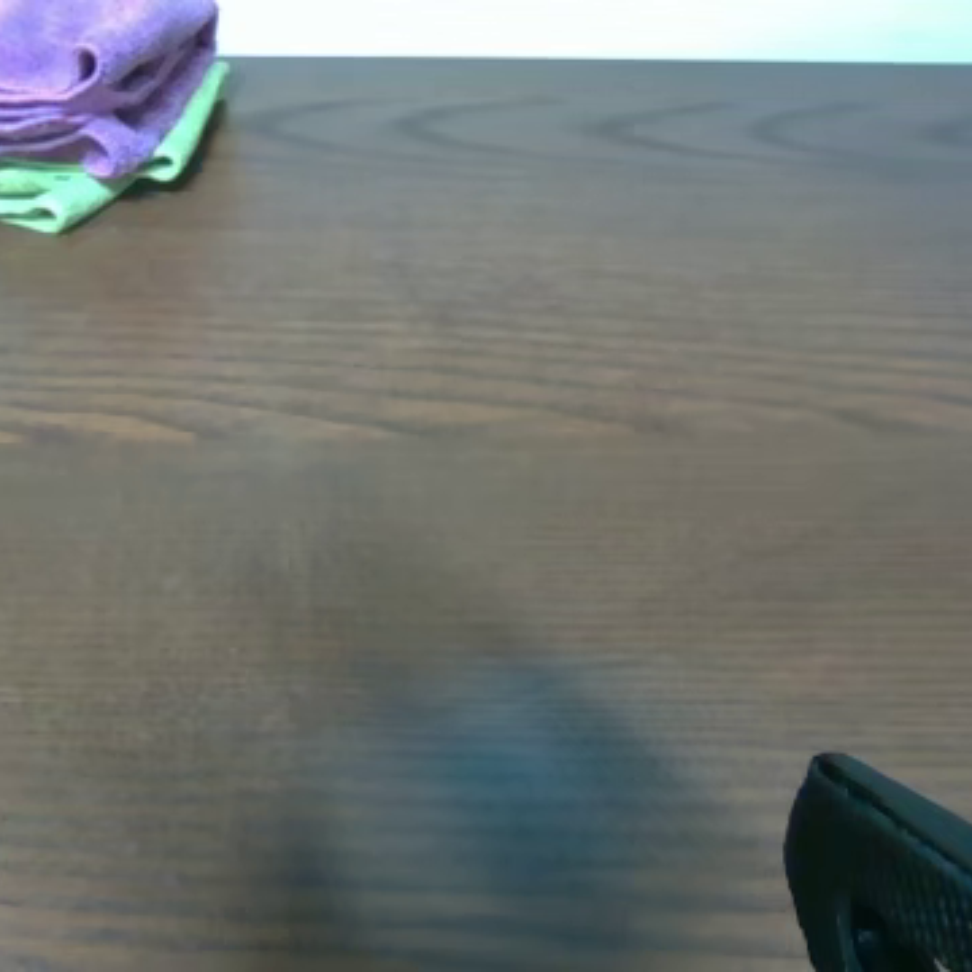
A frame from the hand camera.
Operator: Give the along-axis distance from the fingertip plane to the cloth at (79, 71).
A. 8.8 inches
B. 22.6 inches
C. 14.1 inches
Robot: C. 14.1 inches
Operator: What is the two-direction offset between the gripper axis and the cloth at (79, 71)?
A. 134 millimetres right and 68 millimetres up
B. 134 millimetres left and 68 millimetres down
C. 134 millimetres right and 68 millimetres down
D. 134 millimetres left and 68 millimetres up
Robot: D. 134 millimetres left and 68 millimetres up
